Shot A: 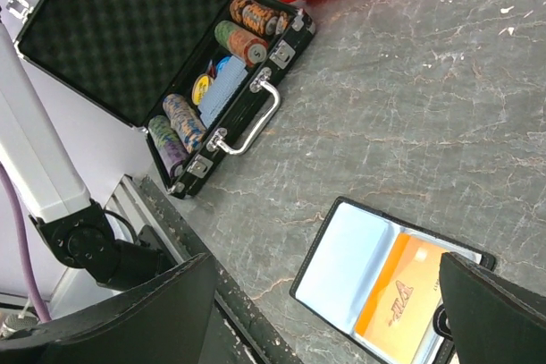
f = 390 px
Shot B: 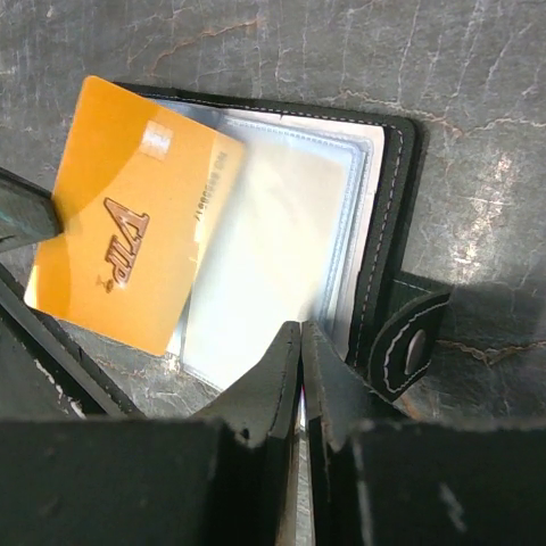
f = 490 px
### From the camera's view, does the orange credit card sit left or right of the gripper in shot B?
left

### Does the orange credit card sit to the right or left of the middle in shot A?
right

